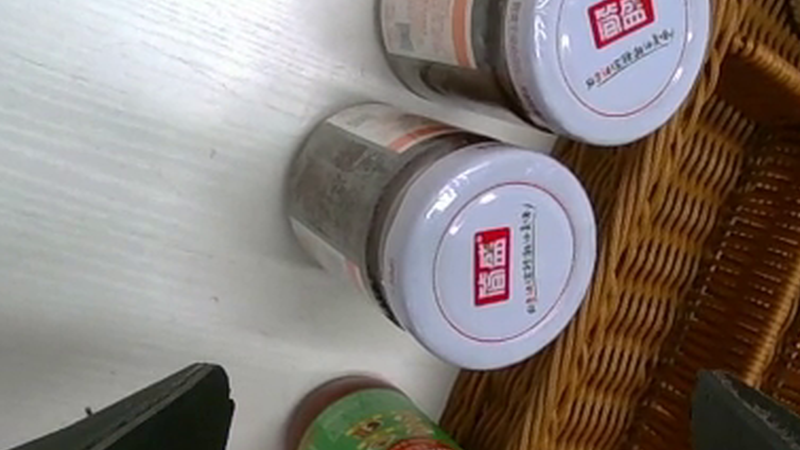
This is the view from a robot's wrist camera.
In which direction and by how much should the end effector translate sideways to align with the grey-lidded jar located at (559, 20)?
Answer:
2.3 centimeters right.
Determine how far the end effector tips are from the wicker tray located at (781, 253).
Answer:
About 24.3 centimeters.
How far is it, along the gripper's heading, from the fingertips to the grey-lidded jar located at (559, 20)?
Answer:
About 10.1 centimeters.
